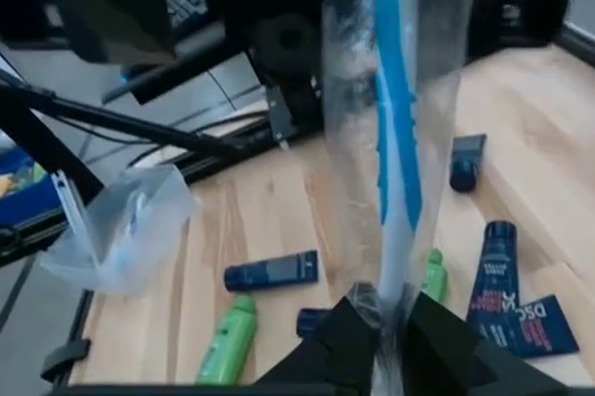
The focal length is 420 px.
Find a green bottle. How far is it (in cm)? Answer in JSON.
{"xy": [224, 360], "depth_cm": 39.5}
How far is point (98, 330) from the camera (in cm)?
52.0
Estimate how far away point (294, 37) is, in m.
0.150
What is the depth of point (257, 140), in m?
0.656
